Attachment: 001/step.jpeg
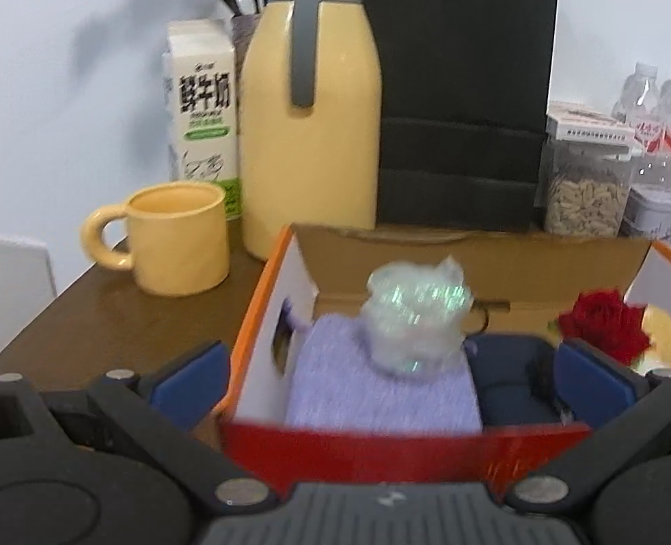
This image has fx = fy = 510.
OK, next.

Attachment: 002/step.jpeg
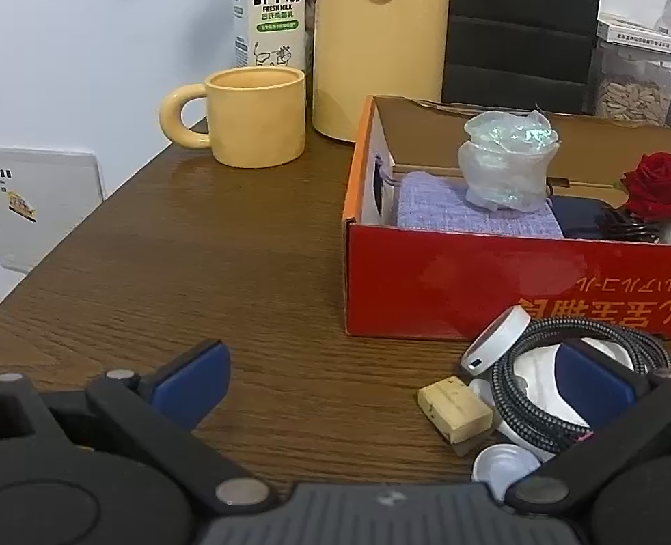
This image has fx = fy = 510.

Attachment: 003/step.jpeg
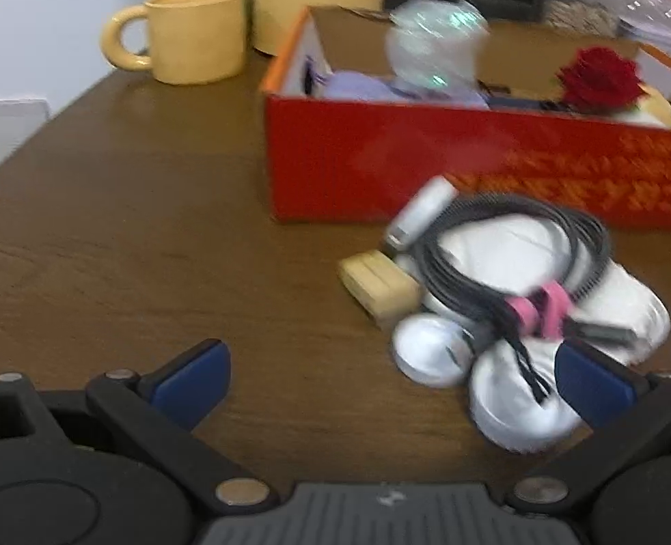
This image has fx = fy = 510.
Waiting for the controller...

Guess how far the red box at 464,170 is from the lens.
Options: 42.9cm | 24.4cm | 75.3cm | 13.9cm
24.4cm
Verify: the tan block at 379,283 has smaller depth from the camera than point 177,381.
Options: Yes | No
No
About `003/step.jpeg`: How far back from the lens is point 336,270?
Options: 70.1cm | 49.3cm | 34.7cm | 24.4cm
24.4cm
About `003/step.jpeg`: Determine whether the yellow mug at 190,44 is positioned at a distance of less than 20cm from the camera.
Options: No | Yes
No
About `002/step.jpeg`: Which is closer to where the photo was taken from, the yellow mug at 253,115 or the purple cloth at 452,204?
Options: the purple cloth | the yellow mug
the purple cloth
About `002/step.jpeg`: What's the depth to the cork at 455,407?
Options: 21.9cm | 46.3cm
21.9cm
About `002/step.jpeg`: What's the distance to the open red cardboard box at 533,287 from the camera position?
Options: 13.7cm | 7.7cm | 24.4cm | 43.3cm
24.4cm
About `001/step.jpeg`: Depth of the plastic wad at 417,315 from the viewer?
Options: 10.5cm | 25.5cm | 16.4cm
25.5cm
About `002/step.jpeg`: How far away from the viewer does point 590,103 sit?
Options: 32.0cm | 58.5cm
58.5cm
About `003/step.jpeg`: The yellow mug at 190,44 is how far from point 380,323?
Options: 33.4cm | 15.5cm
33.4cm
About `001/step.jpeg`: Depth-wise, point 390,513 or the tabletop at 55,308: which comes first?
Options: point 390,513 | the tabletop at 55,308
point 390,513
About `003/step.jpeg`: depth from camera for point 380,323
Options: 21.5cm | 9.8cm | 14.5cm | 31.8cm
21.5cm
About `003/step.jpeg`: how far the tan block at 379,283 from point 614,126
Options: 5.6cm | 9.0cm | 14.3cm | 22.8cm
14.3cm
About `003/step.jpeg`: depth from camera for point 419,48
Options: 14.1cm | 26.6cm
26.6cm
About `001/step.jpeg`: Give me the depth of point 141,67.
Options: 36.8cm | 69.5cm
69.5cm
